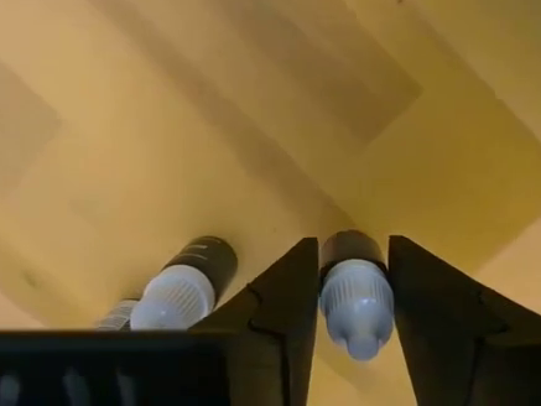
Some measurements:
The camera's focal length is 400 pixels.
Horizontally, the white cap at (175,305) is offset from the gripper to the left.
